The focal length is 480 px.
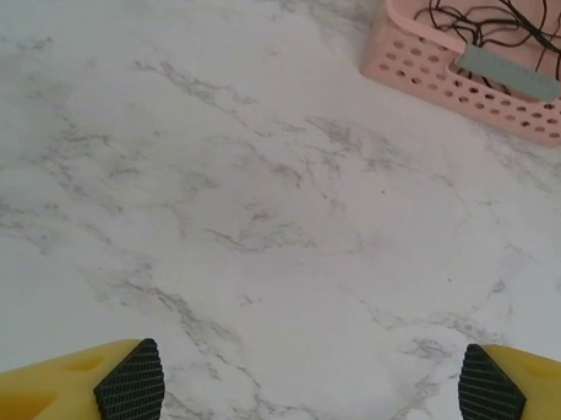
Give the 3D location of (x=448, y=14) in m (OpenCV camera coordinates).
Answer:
(0.161, -0.187, 0.450)

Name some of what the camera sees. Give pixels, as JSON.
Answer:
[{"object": "cables", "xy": [494, 12]}]

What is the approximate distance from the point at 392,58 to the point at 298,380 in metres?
0.252

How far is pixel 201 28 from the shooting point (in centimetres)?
40.1

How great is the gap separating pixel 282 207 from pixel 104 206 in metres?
0.125

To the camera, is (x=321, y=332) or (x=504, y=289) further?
(x=504, y=289)

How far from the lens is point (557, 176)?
41.5cm

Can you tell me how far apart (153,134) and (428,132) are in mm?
225

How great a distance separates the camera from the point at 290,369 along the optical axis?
320 millimetres

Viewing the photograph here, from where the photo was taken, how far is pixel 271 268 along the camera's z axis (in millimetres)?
341

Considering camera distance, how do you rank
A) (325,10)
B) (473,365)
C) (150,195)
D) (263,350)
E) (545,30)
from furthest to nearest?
(545,30), (325,10), (150,195), (263,350), (473,365)

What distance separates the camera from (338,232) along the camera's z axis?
1.181 feet

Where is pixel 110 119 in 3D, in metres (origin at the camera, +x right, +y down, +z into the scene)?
(-0.124, -0.066, 0.359)

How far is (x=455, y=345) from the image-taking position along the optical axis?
345mm

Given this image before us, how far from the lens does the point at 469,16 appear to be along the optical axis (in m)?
0.456

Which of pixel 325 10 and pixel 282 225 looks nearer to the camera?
pixel 282 225

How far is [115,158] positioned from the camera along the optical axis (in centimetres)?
34.9

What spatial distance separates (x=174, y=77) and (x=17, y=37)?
4.61 inches
